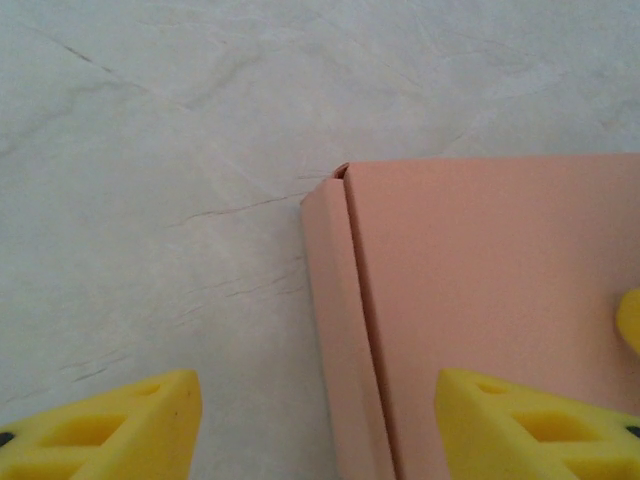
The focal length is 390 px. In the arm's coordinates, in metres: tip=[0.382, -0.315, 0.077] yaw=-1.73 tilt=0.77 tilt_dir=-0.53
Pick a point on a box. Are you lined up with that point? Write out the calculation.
Box: at (480, 290)
Where the gripper would land if lowered straight down: (266, 373)
Offset right in the image ≈ 0.061 m
Offset up in the image ≈ 0.026 m
Image right, in the arm's axes = (cos(yaw), sin(yaw)) = (cos(-1.73), sin(-1.73)) = (-0.159, -0.987)
Image up, in the arm's axes = (-sin(yaw), cos(yaw)) = (0.987, -0.159)
Move = offset right * image right + offset up * image up = 0.061 * (-0.159, -0.987) + 0.026 * (0.987, -0.159) = (0.016, -0.064) m
Goal = tip + move = (0.382, -0.315) + (0.016, -0.064) = (0.398, -0.379) m
Length of the move = sqrt(0.016^2 + (-0.064)^2) = 0.066 m
Lined up (within 0.02 m)? 0.066 >= 0.02, so no
